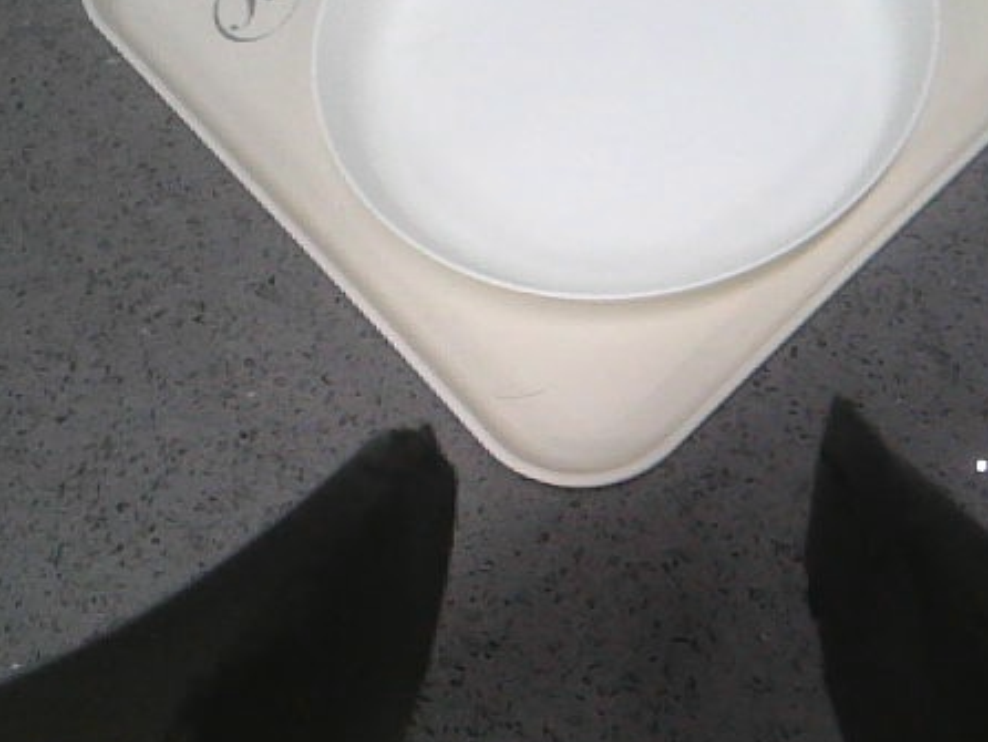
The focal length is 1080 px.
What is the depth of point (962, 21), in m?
0.333
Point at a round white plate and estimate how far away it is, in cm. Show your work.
Pixel: (625, 36)
Edge pixels: (315, 45), (935, 45)
Span in pixels = 935 - 315 = 620 px
Actual span ≈ 18.5 cm
Depth = focal length · actual span / span in pixels = 1080 · 18.5 / 620 = 32.2 cm
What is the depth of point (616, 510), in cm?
27.6
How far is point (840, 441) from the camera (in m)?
0.112
